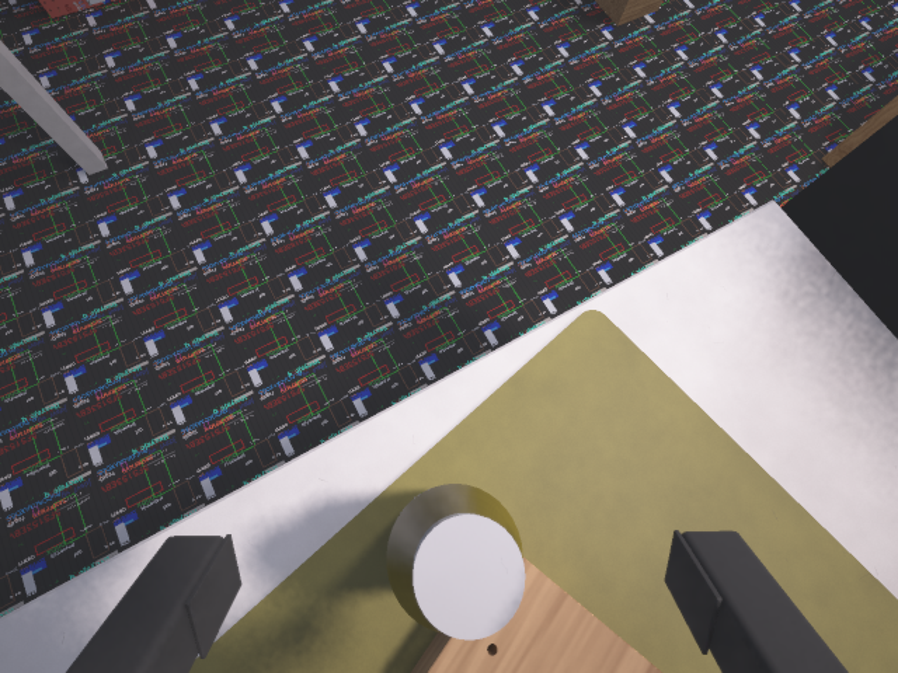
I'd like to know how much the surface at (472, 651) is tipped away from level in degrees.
0 deg.
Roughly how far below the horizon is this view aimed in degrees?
70 deg.
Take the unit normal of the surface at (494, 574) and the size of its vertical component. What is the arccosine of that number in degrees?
0 deg.
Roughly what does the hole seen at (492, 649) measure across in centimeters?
0.5 cm.
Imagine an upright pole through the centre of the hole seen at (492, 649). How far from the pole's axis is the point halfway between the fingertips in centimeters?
6.1 cm.
